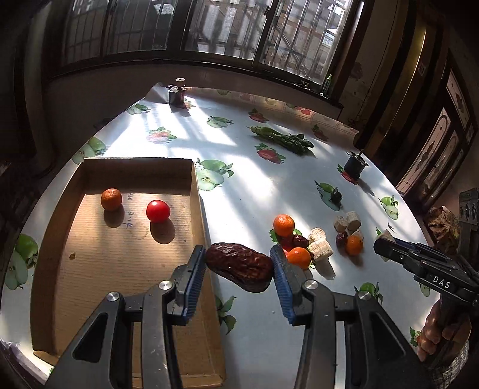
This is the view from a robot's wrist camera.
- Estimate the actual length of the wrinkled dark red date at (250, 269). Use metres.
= 0.043
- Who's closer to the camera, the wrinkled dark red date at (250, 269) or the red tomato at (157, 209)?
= wrinkled dark red date
